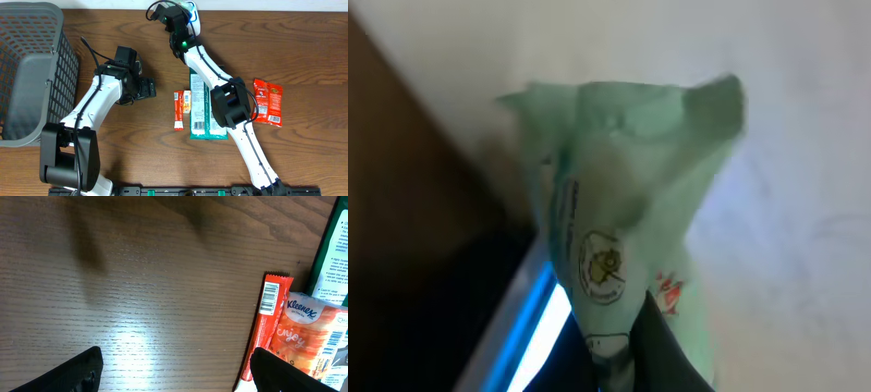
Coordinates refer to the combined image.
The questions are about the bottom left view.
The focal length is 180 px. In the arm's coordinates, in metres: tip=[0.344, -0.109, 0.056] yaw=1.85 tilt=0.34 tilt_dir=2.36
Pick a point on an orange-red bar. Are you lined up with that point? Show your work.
Orange-red bar: at (269, 321)
Going straight down, the gripper lands at: (152, 311)
Offset right in the picture ≈ 0.122 m
Offset up in the picture ≈ -0.019 m
Picture right, in the arm's axes = (cos(yaw), sin(yaw)) = (cos(1.85), sin(1.85)) = (-0.276, 0.961)
Picture up, in the arm's axes = (-sin(yaw), cos(yaw)) = (-0.961, -0.276)
Move = offset right × picture right + offset up × picture up = 0.122 × (-0.276, 0.961) + (-0.019) × (-0.961, -0.276) = (-0.015, 0.122) m
Goal = tip + move = (0.344, -0.109) + (-0.015, 0.122) = (0.329, 0.013) m
Length of the move = √((-0.015)² + 0.122²) = 0.123 m
Lined up (within 0.02 m)? 0.123 ≥ 0.02, so no
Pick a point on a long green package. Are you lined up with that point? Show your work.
Long green package: at (334, 256)
Going straight down, the gripper lands at: (152, 311)
Offset right in the picture ≈ 0.192 m
Offset up in the picture ≈ 0.047 m
Picture right, in the arm's axes = (cos(yaw), sin(yaw)) = (cos(1.85), sin(1.85)) = (-0.276, 0.961)
Picture up, in the arm's axes = (-sin(yaw), cos(yaw)) = (-0.961, -0.276)
Move = offset right × picture right + offset up × picture up = 0.192 × (-0.276, 0.961) + 0.047 × (-0.961, -0.276) = (-0.098, 0.172) m
Goal = tip + move = (0.344, -0.109) + (-0.098, 0.172) = (0.246, 0.063) m
Length of the move = √((-0.098)² + 0.172²) = 0.198 m
Lined up (within 0.02 m)? 0.198 ≥ 0.02, so no
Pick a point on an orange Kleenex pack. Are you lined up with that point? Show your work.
Orange Kleenex pack: at (304, 332)
Going straight down, the gripper lands at: (152, 311)
Offset right in the picture ≈ 0.143 m
Offset up in the picture ≈ -0.023 m
Picture right, in the arm's axes = (cos(yaw), sin(yaw)) = (cos(1.85), sin(1.85)) = (-0.276, 0.961)
Picture up, in the arm's axes = (-sin(yaw), cos(yaw)) = (-0.961, -0.276)
Move = offset right × picture right + offset up × picture up = 0.143 × (-0.276, 0.961) + (-0.023) × (-0.961, -0.276) = (-0.017, 0.144) m
Goal = tip + move = (0.344, -0.109) + (-0.017, 0.144) = (0.327, 0.035) m
Length of the move = √((-0.017)² + 0.144²) = 0.145 m
Lined up (within 0.02 m)? 0.145 ≥ 0.02, so no
